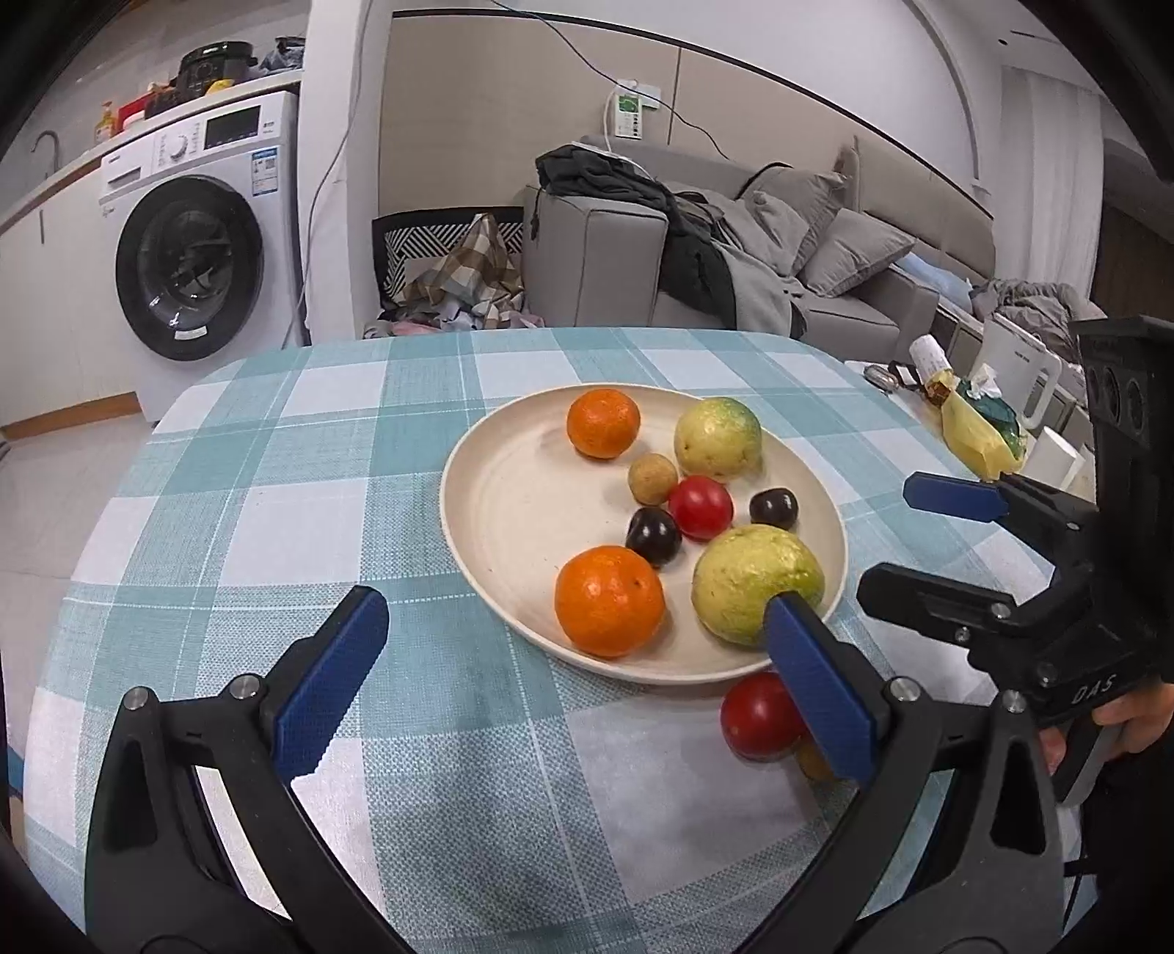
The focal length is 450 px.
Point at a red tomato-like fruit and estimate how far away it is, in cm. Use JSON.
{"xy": [760, 713], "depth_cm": 12.1}
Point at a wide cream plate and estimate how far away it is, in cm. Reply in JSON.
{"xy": [523, 501], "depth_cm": 22.3}
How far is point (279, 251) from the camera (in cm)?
80.1
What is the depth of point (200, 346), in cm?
79.4
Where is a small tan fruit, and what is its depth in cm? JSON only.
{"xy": [650, 475], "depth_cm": 21.6}
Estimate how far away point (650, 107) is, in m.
1.22
